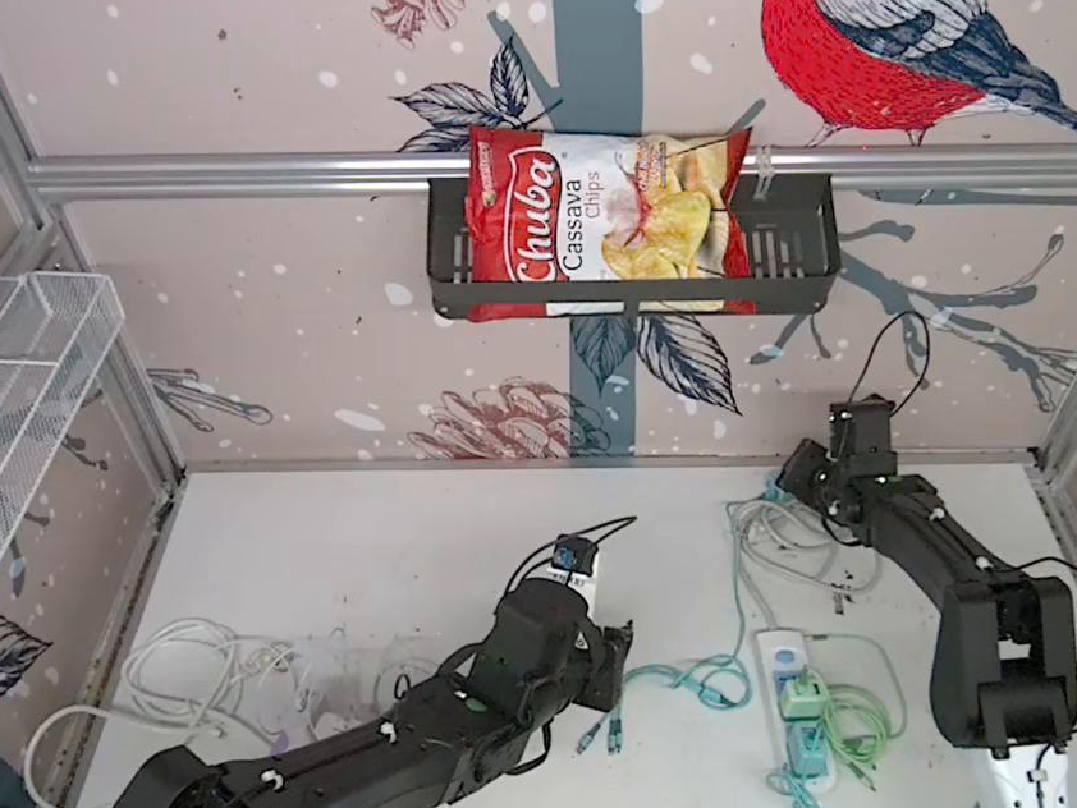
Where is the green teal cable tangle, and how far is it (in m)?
(725, 669), 1.036 m
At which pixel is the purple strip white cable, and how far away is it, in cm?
(229, 685), 101.8 cm
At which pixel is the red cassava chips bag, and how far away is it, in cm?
(542, 205), 90.5 cm
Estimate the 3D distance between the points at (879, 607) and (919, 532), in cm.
28.7
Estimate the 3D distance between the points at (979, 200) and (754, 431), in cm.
38.7
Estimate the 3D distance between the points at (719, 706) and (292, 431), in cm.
67.9
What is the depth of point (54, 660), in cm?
101.6
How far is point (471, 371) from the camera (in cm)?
119.6
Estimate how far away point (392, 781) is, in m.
0.577
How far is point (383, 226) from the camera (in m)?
1.038
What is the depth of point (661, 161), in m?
0.881
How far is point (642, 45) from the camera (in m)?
0.907
